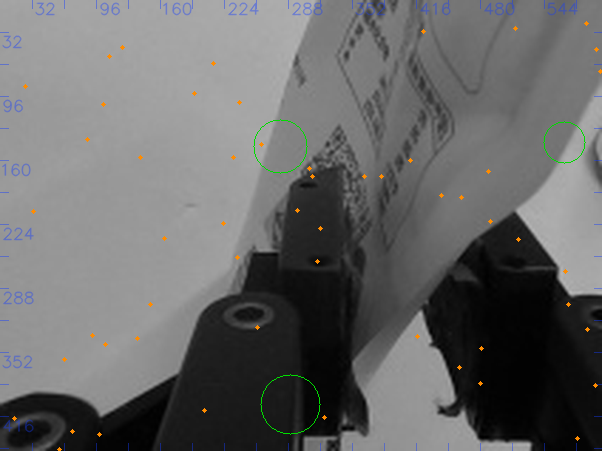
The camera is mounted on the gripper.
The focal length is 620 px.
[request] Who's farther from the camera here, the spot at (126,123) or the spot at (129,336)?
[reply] spot at (126,123)
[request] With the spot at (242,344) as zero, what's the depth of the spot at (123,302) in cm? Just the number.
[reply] 9.8
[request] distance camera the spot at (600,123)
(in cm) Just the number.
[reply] 26.0
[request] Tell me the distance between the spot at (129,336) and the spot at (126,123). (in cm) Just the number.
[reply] 6.7
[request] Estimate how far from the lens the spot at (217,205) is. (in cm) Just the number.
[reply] 18.8
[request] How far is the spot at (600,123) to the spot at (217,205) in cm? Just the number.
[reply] 17.5
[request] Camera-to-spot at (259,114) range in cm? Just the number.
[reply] 20.8
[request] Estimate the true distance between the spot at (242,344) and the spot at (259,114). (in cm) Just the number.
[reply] 14.9
